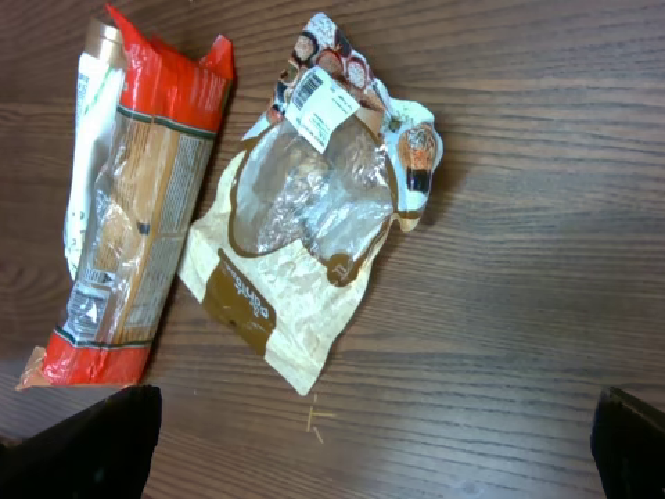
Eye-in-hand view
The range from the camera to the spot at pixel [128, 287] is 14 inches.
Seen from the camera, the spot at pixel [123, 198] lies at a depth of 13 inches.
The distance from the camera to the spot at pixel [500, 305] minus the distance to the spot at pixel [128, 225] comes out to -3 inches.
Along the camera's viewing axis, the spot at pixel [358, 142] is 11 inches out.
